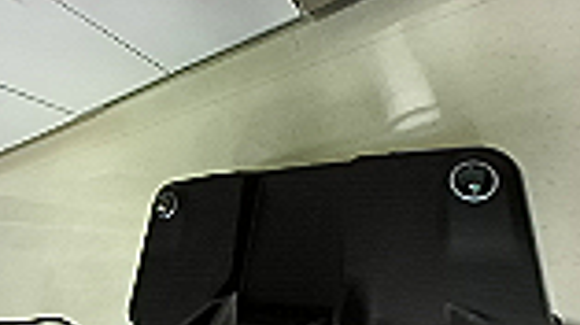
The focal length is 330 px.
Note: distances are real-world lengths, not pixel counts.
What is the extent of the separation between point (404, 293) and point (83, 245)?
118.1 centimetres

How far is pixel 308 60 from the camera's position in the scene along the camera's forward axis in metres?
0.944

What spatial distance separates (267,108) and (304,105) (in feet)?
0.383

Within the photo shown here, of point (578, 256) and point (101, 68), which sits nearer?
point (578, 256)

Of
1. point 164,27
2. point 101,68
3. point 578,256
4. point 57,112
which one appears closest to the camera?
point 578,256

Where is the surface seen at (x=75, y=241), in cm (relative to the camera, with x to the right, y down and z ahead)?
(-78.1, 29.1, 121.7)

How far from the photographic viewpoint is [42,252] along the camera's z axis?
1.292 metres

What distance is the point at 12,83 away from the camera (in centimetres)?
106.3

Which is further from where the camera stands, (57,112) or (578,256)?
(57,112)

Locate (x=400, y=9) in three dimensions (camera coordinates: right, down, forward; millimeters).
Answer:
(283, -393, 856)

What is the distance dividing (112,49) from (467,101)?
940 mm

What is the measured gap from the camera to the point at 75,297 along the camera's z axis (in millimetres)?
1139

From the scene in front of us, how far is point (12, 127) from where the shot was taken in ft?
4.416

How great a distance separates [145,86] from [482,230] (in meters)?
1.204

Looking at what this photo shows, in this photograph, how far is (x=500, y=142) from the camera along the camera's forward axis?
2.258 ft

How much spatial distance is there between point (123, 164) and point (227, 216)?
0.785 meters

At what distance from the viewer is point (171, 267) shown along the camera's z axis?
1.999 feet

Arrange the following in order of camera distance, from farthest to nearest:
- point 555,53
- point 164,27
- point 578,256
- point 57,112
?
point 57,112 > point 164,27 > point 555,53 > point 578,256

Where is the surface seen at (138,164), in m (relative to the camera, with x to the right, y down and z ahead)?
(-0.526, 0.007, 1.162)

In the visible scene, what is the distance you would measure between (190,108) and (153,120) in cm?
17.4

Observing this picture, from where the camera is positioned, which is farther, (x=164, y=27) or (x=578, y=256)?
(x=164, y=27)

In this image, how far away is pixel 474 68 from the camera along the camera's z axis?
74.8 cm

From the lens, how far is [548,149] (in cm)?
64.8
